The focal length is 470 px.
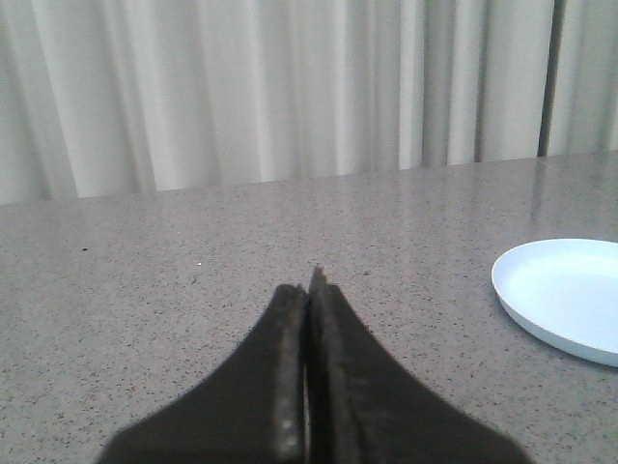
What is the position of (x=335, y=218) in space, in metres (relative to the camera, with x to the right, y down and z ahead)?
(0.035, 0.011, 0.637)

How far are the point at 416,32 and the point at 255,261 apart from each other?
17.43 inches

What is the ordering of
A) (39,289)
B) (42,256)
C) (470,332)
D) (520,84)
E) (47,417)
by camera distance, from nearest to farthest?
(47,417), (470,332), (39,289), (42,256), (520,84)

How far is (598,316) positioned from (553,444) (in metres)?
0.152

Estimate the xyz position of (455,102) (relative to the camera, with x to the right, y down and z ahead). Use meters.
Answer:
(0.241, -0.178, 0.787)

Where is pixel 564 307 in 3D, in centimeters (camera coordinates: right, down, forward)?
(22.0, 8.4, 41.3)

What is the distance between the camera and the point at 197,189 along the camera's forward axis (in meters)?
0.791

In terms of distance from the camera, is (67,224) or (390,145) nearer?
(67,224)

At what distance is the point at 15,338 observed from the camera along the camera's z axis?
0.433 m

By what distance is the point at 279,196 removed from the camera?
73.3cm

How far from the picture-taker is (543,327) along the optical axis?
1.195ft

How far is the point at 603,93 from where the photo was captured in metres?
0.803

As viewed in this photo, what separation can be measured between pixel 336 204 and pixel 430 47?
303mm

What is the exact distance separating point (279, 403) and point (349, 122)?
2.393 ft

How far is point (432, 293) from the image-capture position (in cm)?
45.1

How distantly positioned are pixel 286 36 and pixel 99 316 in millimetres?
486

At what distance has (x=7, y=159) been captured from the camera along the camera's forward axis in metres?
0.763

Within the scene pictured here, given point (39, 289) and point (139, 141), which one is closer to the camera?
point (39, 289)

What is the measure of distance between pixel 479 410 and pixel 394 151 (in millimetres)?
548

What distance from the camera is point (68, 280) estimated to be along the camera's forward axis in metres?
0.528

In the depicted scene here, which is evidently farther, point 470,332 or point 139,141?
point 139,141

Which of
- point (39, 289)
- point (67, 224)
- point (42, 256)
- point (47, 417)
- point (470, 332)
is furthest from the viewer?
point (67, 224)

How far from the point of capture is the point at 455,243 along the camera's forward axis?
0.546 metres
